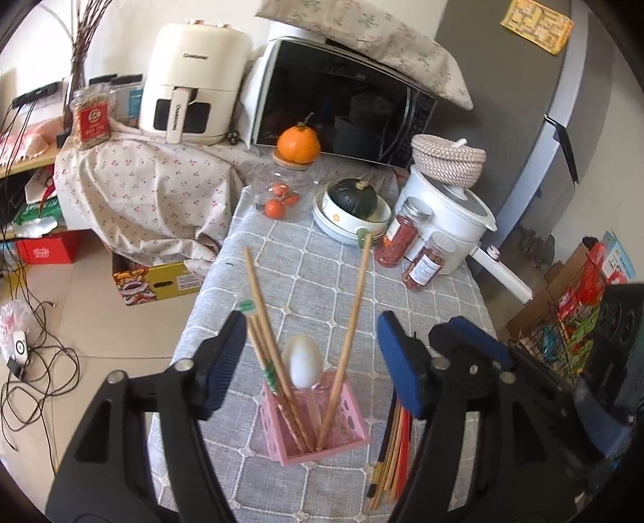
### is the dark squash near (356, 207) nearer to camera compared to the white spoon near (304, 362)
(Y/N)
N

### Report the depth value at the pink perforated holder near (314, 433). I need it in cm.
21.2

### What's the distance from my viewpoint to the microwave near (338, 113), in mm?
501

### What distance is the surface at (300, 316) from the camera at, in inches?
14.2

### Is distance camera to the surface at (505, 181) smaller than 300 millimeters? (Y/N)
N

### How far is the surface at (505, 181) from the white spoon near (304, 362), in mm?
721

